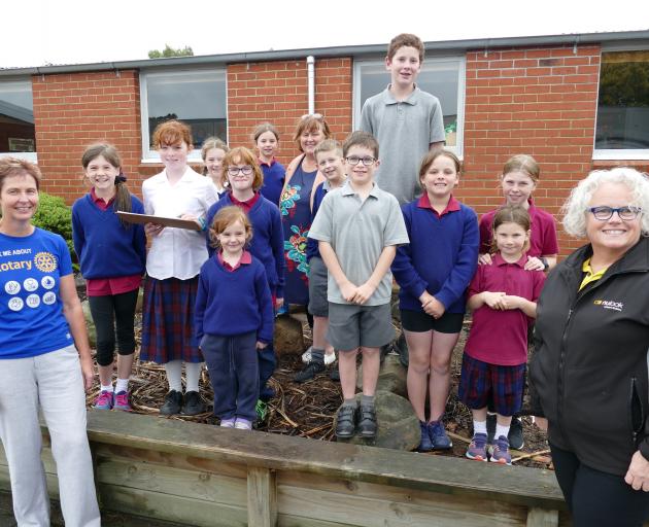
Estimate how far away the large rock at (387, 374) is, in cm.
380.5
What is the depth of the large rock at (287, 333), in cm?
459.0
